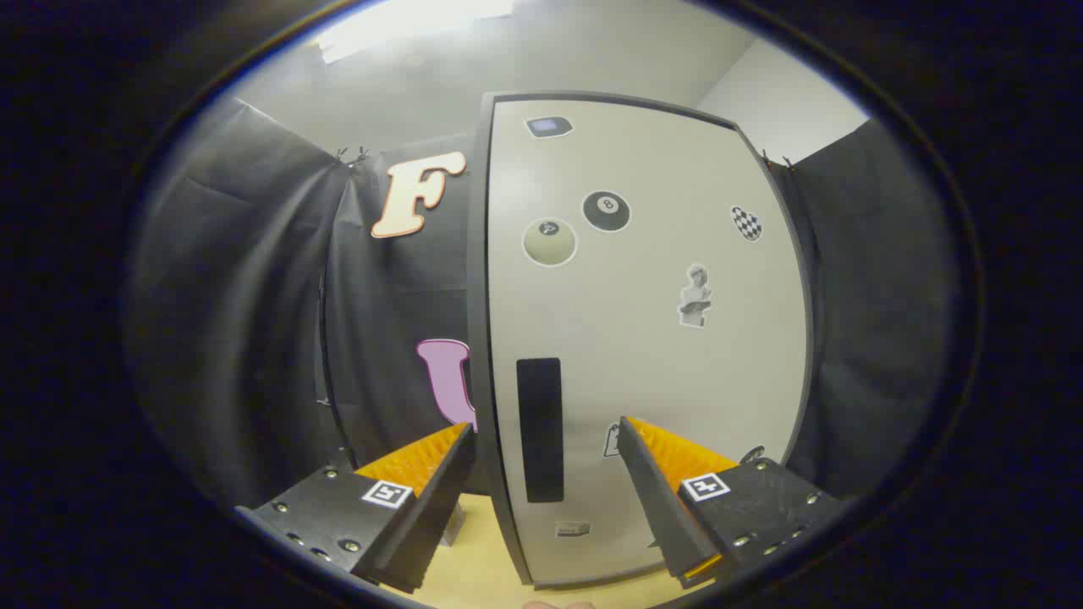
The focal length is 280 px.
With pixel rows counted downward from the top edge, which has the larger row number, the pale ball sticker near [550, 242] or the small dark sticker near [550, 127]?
the pale ball sticker
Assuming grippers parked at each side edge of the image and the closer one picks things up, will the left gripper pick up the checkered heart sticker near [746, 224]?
no
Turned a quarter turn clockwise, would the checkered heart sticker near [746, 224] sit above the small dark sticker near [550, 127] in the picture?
no
